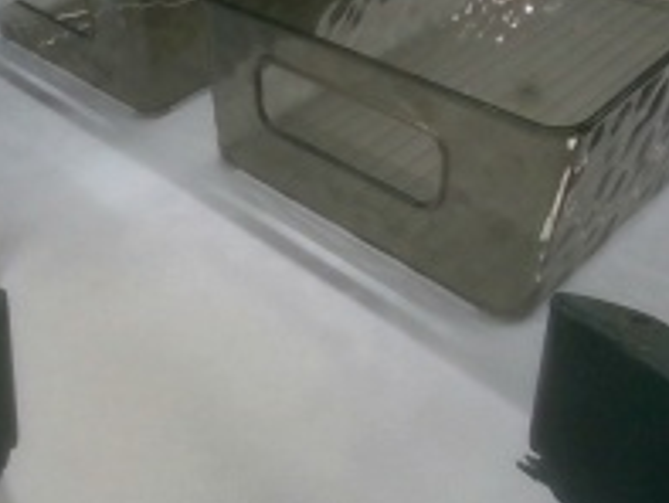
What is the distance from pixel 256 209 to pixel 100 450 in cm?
12.4

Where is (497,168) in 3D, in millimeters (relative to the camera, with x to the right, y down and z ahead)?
(45, -24, 224)

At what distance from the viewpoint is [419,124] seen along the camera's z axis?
23.4 cm

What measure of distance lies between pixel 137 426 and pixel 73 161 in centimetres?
15.3

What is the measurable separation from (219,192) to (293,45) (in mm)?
80

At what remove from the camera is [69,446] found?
0.708 ft

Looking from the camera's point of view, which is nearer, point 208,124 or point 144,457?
point 144,457

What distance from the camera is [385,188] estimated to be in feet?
0.864

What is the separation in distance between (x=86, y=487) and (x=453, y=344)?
0.126m

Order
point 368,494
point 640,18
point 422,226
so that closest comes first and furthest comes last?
point 368,494 → point 422,226 → point 640,18

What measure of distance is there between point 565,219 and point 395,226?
0.188 feet

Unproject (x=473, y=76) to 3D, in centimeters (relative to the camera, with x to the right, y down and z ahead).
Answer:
(6.4, -8.4, 37.5)

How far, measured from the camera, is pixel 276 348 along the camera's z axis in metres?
0.249

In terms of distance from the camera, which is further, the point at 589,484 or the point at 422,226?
the point at 422,226

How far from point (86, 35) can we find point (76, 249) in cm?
12.5

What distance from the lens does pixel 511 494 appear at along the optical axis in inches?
8.38

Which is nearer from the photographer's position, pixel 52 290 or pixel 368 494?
pixel 368 494

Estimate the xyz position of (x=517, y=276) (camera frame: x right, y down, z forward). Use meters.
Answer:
(0.056, 0.008, 0.246)

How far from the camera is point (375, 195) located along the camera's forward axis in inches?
10.53

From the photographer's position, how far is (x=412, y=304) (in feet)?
0.872

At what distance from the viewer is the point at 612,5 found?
0.429 metres

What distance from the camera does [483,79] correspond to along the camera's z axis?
37.3 centimetres

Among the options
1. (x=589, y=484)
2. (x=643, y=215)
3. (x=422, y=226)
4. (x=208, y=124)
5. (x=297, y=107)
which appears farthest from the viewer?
(x=208, y=124)
